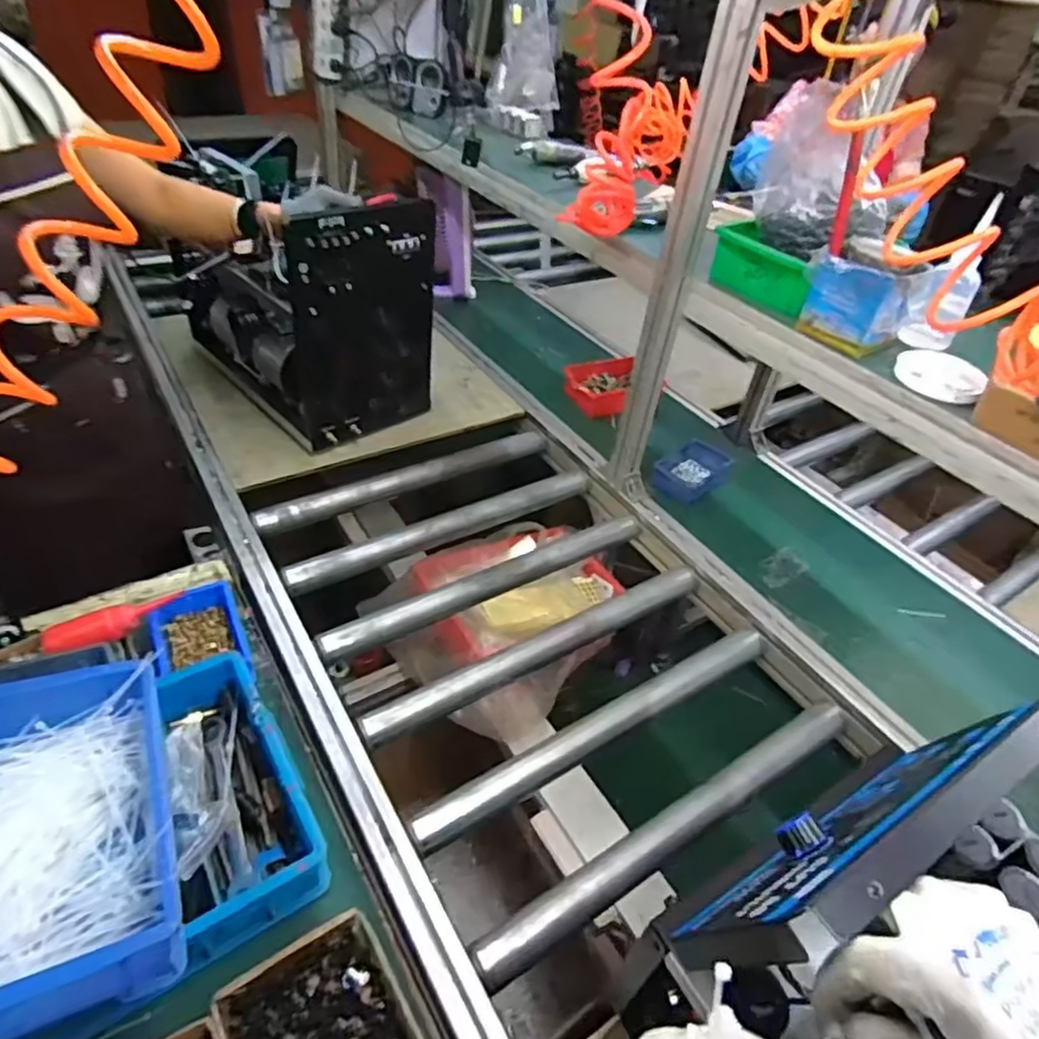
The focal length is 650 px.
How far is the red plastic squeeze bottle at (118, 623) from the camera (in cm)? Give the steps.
Edges: (39, 637), (181, 594)
True size ≈ 18.2 cm
Size in pixels = √((181 - 39)² + (637 - 594)²) = 148 px
Depth = focal length · true size / size in pixels = 650 · 18.2 / 148 = 79.9 cm
